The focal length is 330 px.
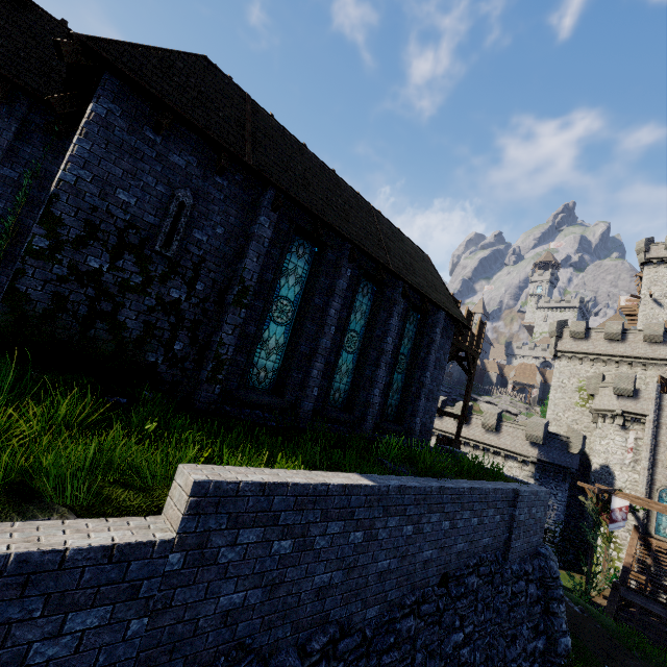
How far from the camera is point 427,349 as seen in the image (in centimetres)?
1432

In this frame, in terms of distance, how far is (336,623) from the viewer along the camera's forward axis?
517 centimetres

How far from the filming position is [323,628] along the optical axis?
197 inches

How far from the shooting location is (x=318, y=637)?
488cm

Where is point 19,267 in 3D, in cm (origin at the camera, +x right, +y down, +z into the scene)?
(-558, -117, 592)

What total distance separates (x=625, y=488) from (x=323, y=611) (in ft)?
115

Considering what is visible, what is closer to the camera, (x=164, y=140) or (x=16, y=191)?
(x=164, y=140)

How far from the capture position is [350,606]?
212 inches

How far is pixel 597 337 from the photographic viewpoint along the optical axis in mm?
35250

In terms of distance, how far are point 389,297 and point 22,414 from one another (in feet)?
34.3

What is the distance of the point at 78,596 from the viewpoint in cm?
297

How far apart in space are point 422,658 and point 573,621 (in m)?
13.3

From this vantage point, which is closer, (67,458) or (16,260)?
(67,458)

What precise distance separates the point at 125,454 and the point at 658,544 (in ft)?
115

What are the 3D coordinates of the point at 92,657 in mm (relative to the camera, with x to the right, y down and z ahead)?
(-2214, 2970, 3061)

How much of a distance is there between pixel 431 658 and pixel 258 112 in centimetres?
1444

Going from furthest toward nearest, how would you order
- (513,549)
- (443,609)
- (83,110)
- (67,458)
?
(513,549), (83,110), (443,609), (67,458)

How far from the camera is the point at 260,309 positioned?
8.89 meters

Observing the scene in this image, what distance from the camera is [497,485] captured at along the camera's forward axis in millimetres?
9648

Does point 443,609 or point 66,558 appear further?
point 443,609

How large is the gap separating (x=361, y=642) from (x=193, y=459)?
417 cm

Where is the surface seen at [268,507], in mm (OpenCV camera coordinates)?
(-829, 2207, 4242)

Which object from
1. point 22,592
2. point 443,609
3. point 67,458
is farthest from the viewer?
point 443,609
